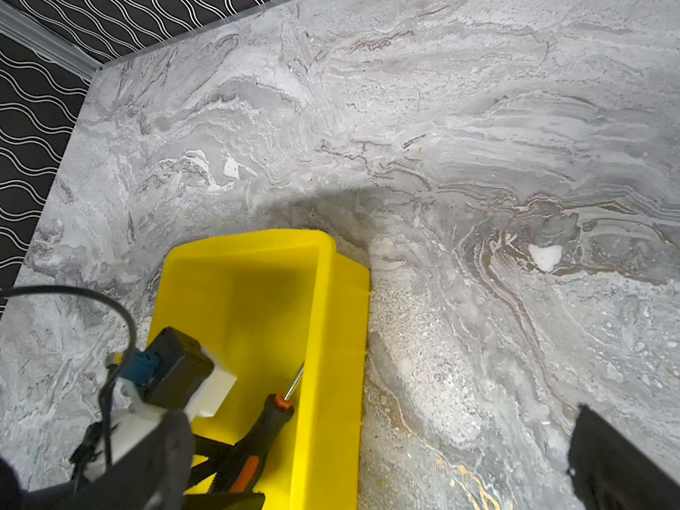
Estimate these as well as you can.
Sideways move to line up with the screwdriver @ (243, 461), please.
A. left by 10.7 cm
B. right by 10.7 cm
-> A
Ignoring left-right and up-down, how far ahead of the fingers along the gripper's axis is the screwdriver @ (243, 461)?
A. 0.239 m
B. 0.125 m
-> B
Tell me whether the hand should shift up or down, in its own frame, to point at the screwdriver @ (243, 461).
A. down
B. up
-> A
